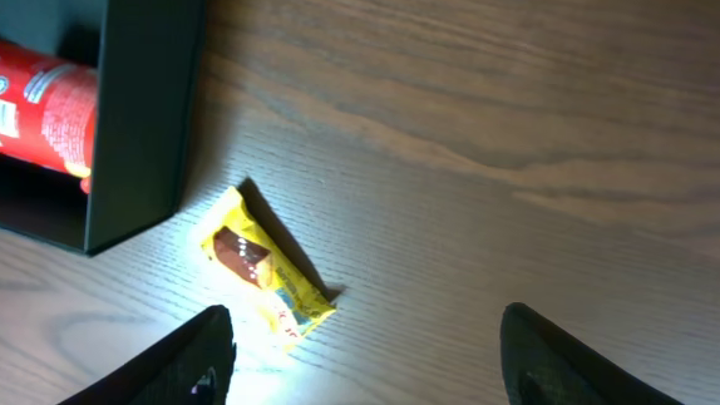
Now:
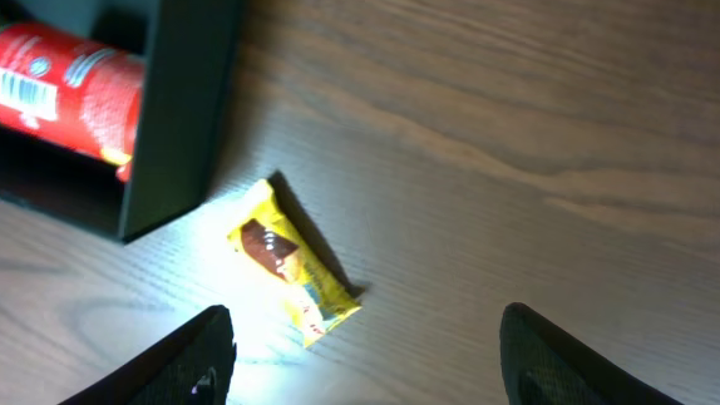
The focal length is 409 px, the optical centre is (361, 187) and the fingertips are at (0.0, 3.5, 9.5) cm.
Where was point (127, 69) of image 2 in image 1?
[86, 83]
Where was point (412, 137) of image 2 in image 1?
[376, 137]
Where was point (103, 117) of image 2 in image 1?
[63, 131]
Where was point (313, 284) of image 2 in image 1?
[286, 289]
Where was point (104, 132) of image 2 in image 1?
[64, 146]
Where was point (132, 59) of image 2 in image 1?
[91, 73]
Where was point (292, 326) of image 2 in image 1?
[270, 332]
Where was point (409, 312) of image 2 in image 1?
[386, 313]
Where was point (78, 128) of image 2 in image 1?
[39, 144]
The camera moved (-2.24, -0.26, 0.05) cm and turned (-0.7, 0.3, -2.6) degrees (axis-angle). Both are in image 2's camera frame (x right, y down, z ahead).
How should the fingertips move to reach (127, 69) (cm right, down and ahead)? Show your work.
Match in image 1: (86, 83)
Lens distortion: small
With the camera's turn undone = (86, 83) rotated by (0.7, -0.3, 2.6) degrees = (87, 65)
Shift in x = 87 - 127 = -40 px
Pixels from centre = 87 - 361 = -274 px
Depth = (focal length × move right - pixels from centre × move ahead) / shift = (409 × (-2.24) - (-274) × 0.05) / (-40) = (-916.16 - (-13.7)) / (-40) = -902.46 / (-40) = 22.6 cm
Right of the camera ≈ -13.1 cm
Down from the camera ≈ -6.6 cm
Offset = (right, down, depth) - fingertips = (-13.1, -6.6, 22.6) - (0.0, 3.5, 9.5) = (-13.1, -10.1, 13.1) cm
Between the fingers? no
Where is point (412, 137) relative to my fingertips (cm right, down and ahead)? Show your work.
Match in image 1: (376, 137)
Lens distortion: small
With the camera's turn undone = (376, 137) rotated by (0.7, -0.3, 2.6) degrees = (376, 133)
Shift in x = 376 - 412 = -36 px
Pixels from centre = 376 - 361 = 15 px
Depth = (focal length × move right - pixels from centre × move ahead) / shift = (409 × (-2.24) - 15 × 0.05) / (-36) = (-916.16 - 0.75) / (-36) = -916.91 / (-36) = 25.5 cm
Right of the camera = (x - centre x) × depth / focal length = (412 - 361) × 25.5 / 409 = 3.2 cm
Down from the camera = (y - centre y) × depth / focal length = (137 - 187) × 25.5 / 409 = -3.1 cm
Offset = (right, down, depth) - fingertips = (3.2, -3.1, 25.5) - (0.0, 3.5, 9.5) = (3.2, -6.6, 16.0) cm
Between the fingers? no
